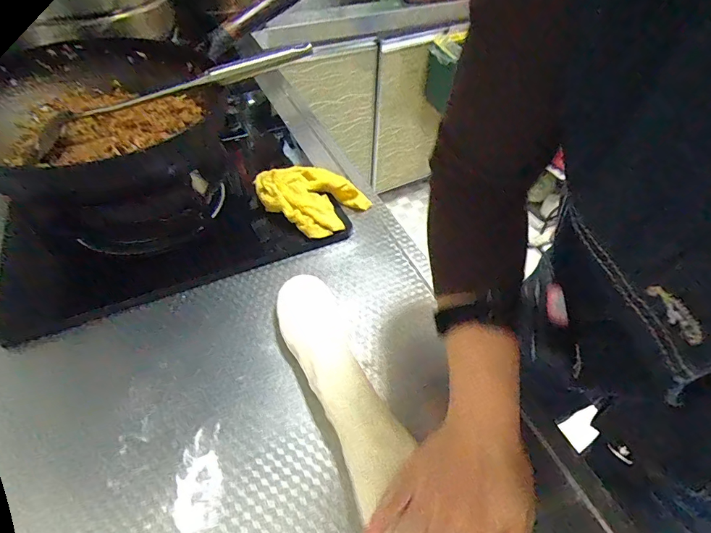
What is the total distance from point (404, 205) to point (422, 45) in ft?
2.00

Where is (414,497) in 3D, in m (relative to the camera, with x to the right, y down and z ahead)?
(0.044, 0.173, 0.304)

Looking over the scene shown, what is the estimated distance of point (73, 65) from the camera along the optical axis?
57.1 cm

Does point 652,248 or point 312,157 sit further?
point 312,157

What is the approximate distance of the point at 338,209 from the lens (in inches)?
23.39

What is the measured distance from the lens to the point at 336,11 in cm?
115.8

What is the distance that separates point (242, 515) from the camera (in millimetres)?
342

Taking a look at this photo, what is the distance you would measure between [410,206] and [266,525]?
1.49 m

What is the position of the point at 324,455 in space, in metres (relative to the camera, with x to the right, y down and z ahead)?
(-0.028, 0.174, 0.373)

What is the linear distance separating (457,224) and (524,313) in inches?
3.78

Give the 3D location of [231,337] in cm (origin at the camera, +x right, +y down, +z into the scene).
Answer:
(-13.9, 8.0, 45.6)

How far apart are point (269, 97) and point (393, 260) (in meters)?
0.82

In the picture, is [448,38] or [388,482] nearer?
[388,482]

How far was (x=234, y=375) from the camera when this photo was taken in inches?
16.72

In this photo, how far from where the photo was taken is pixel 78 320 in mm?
465

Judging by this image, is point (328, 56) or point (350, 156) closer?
point (328, 56)

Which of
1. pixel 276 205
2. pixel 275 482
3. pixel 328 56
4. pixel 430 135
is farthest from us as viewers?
pixel 430 135

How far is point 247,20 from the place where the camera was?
58.4 centimetres

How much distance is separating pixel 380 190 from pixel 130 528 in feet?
4.73

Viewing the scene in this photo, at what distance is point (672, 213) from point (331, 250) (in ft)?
1.18

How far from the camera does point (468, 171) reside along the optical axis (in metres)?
0.34

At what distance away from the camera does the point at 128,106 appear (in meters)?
0.49

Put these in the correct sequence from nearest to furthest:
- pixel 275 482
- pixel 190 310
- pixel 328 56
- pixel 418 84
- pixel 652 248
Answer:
pixel 652 248
pixel 275 482
pixel 190 310
pixel 328 56
pixel 418 84
